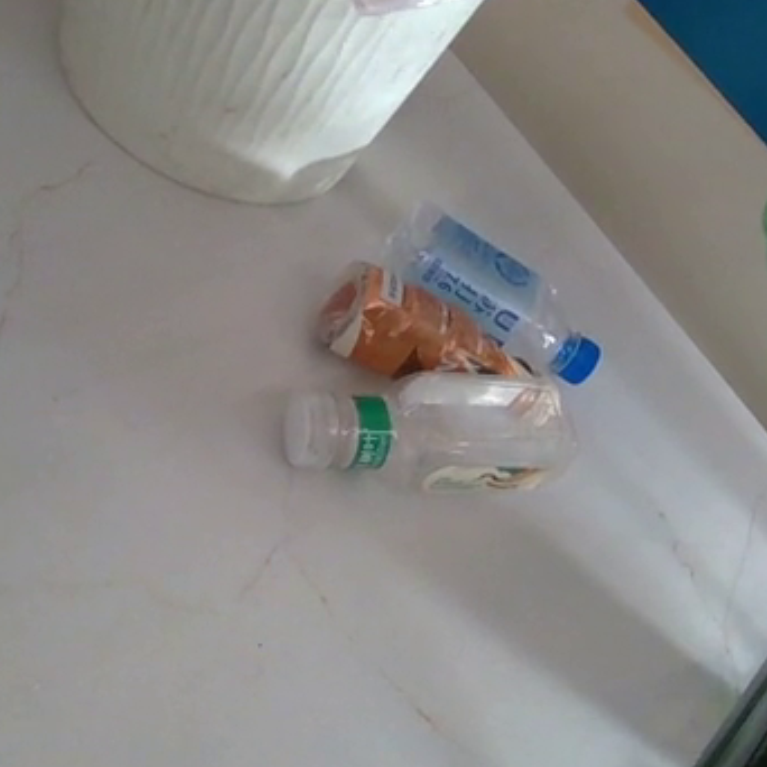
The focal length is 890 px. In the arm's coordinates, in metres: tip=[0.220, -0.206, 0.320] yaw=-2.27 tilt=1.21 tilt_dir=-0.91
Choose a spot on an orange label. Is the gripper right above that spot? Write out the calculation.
Orange label: at (402, 317)
Going straight down, the gripper lands: below the image
Gap right in the image ≈ 0.140 m
Gap up in the image ≈ 0.299 m
Image right, in the arm's axes = (cos(yaw), sin(yaw)) = (cos(-2.27), sin(-2.27)) = (-0.644, -0.765)
Image up, in the arm's axes = (-sin(yaw), cos(yaw)) = (0.765, -0.644)
Move = gap right · image right + gap up · image up = 0.140 · (-0.644, -0.765) + 0.299 · (0.765, -0.644) = (0.139, -0.300) m
Goal = tip + move = (0.220, -0.206) + (0.139, -0.300) = (0.359, -0.506) m
Distance to move = √(0.139² + (-0.300)²) = 0.331 m
Lined up (within 0.02 m)? 0.331 ≥ 0.02, so no
